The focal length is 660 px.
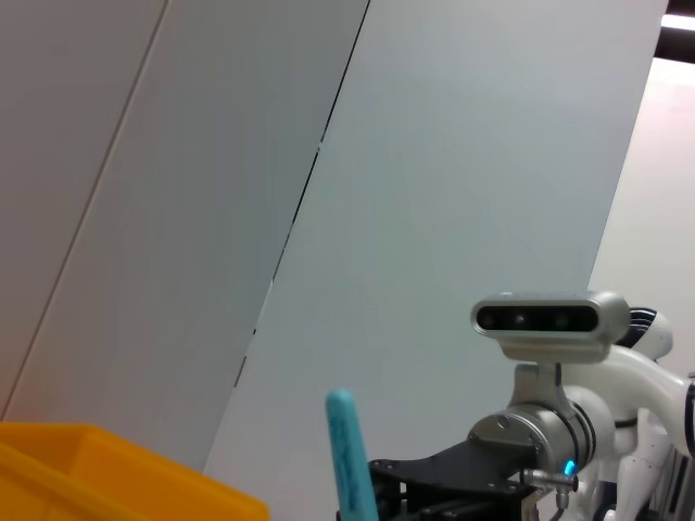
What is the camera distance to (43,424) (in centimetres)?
52.7

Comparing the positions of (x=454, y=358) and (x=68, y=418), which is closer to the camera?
(x=68, y=418)

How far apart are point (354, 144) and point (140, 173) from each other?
0.397m

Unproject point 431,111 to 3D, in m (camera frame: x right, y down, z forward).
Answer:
(0.126, -0.210, 0.912)

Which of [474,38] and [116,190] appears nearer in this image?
[116,190]

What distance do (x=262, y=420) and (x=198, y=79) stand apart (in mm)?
456

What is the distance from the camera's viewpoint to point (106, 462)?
55.4 centimetres

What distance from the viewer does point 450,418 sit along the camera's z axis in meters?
0.826

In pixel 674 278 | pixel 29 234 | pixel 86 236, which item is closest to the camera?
pixel 29 234

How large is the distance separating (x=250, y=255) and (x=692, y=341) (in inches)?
78.54

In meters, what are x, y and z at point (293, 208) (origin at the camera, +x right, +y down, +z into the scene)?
(-0.065, -0.076, 0.917)

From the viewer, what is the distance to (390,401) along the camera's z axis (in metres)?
0.847

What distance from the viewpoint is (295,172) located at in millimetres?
892

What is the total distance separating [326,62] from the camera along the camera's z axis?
0.886 m

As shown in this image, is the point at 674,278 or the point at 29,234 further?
the point at 674,278

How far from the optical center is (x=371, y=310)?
2.872 feet

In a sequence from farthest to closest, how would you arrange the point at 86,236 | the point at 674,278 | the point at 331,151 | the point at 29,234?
the point at 674,278 > the point at 331,151 > the point at 86,236 > the point at 29,234

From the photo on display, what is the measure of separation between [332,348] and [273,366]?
86 mm

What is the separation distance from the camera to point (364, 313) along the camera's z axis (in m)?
0.877

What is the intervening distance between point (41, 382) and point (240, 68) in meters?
0.366

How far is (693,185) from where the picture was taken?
7.820 ft

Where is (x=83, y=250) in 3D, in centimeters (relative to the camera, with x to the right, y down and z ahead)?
(-21.4, -1.1, 55.4)

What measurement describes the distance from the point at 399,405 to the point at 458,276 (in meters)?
0.183
